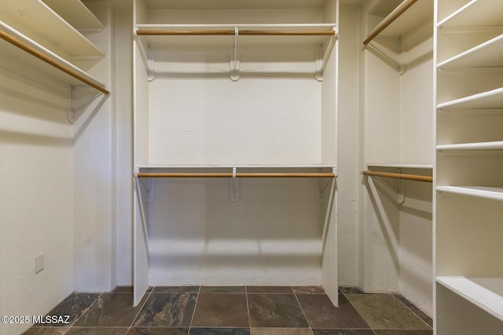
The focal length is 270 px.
<question>Between the lower closet rod at (237, 174) and the wooden closet rod at (233, 33), how far is it?</question>
<answer>107 cm</answer>
<question>What's the depth to the wooden closet rod at (233, 33)?</question>
<answer>204 cm</answer>
<question>What distance separates the lower closet rod at (237, 174) from the camera?</question>
<answer>205 cm</answer>
<question>Give me a length estimate for the wooden closet rod at (233, 33).</question>
<answer>150 cm</answer>
<question>Figure out the length of the lower closet rod at (237, 174).</question>
<answer>150 cm</answer>
